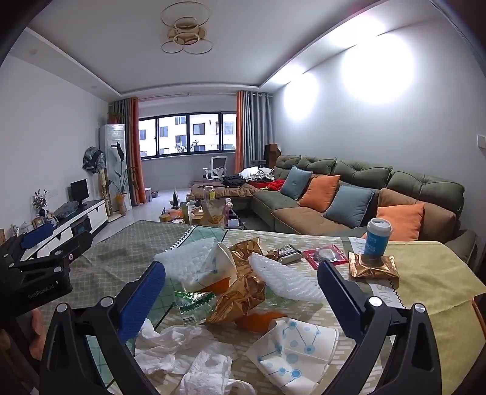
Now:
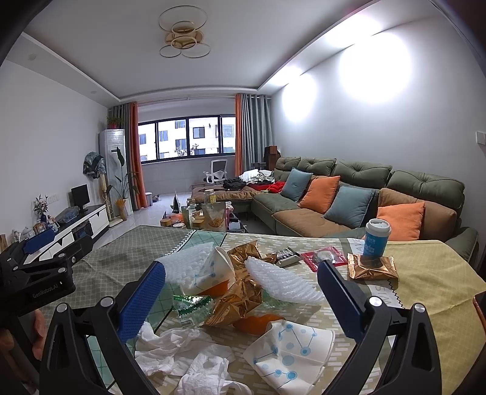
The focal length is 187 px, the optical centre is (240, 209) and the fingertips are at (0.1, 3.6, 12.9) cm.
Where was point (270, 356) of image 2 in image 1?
[274, 354]
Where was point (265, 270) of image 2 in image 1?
[270, 267]
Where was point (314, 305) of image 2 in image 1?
[316, 303]
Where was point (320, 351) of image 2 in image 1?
[324, 349]
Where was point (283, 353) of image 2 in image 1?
[287, 352]
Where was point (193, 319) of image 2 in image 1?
[195, 316]
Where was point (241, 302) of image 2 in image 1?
[244, 299]
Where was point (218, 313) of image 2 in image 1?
[221, 310]
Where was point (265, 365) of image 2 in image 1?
[269, 363]
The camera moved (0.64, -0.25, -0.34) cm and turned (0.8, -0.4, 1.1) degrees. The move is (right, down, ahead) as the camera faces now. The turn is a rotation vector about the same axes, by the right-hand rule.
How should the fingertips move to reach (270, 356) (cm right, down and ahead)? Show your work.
In image 1: (274, 354)
Lens distortion: too large to triangulate
Depth by eye ~ 12.7 cm
Right of the camera ~ 2.7 cm
Down from the camera ~ 13.1 cm
From the fingertips = (right, down, depth) - fingertips = (2.7, 13.1, 12.7) - (0.1, 3.6, 12.9) = (2.6, 9.5, -0.2) cm
Between the fingers? no
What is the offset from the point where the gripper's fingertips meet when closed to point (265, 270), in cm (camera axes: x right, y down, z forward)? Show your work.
In image 1: (270, 267)
Lens distortion: small
With the camera's turn undone = (270, 267) rotated by (-0.8, 0.4, -1.1) degrees = (273, 269)
Disparity in x = 273 - 265 = 8 px, too small to triangulate
Depth by eye ~ 19.3 cm
Right of the camera ~ 2.7 cm
Down from the camera ~ 6.6 cm
From the fingertips = (right, down, depth) - fingertips = (2.7, 6.6, 19.3) - (0.1, 3.6, 12.9) = (2.6, 3.0, 6.4) cm
Between the fingers? no
